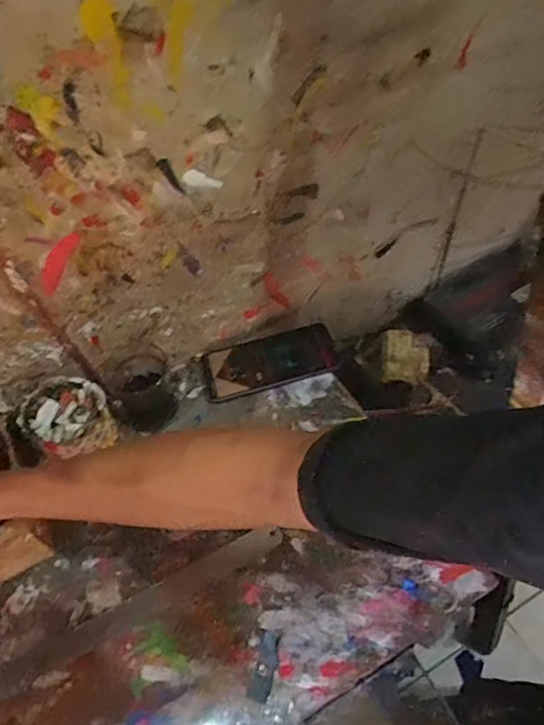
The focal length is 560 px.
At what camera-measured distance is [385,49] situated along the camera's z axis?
648 millimetres

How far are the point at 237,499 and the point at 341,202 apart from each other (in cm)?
41.2

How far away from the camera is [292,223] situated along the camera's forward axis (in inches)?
25.40

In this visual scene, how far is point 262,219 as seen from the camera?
0.620 meters

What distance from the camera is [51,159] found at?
0.460m

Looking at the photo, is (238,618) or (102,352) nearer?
(238,618)

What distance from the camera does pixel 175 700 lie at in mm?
493

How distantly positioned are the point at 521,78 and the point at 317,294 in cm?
36.1

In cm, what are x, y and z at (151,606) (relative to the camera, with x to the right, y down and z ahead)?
(-11.6, 23.7, 54.1)

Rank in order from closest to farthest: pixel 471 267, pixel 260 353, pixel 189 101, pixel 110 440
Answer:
pixel 189 101
pixel 110 440
pixel 260 353
pixel 471 267

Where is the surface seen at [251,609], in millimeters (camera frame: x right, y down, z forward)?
(-19, 235, 531)

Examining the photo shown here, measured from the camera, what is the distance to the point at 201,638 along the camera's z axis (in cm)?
52.1

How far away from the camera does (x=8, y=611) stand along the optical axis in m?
0.548

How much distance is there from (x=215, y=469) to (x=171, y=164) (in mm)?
291

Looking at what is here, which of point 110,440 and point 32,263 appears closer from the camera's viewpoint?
point 32,263

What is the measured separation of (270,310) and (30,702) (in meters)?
0.486

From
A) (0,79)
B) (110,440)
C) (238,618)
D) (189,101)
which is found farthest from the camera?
(110,440)

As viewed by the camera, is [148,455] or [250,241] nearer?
[148,455]

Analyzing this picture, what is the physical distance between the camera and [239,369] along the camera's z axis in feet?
2.226

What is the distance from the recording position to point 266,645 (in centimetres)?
51.2

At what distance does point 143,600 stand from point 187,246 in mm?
361

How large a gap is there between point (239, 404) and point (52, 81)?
379 mm

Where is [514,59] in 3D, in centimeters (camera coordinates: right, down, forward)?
(27.7, -34.6, 63.8)
